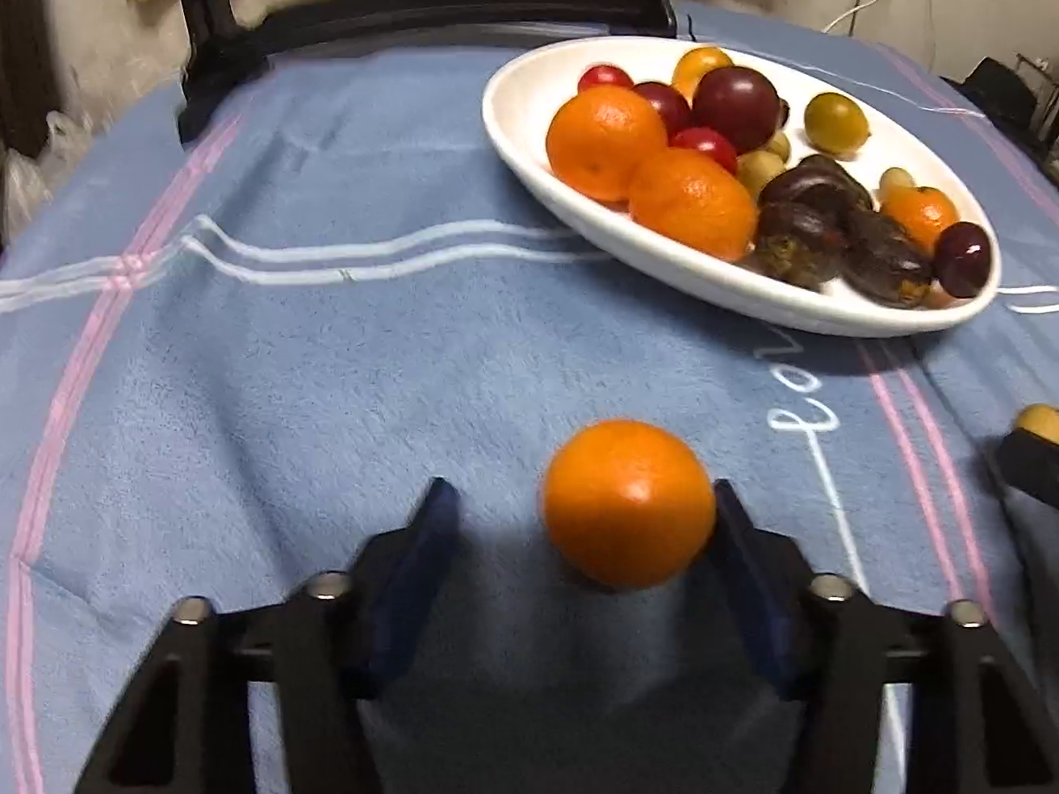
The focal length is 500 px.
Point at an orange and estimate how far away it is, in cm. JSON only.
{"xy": [627, 501], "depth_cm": 9.4}
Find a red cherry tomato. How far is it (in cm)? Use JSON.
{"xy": [704, 140], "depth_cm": 17.3}
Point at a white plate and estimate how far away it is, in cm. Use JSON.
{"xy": [525, 94], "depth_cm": 21.3}
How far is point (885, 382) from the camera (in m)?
0.16
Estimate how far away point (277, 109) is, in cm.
23.9
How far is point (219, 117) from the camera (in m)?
0.25
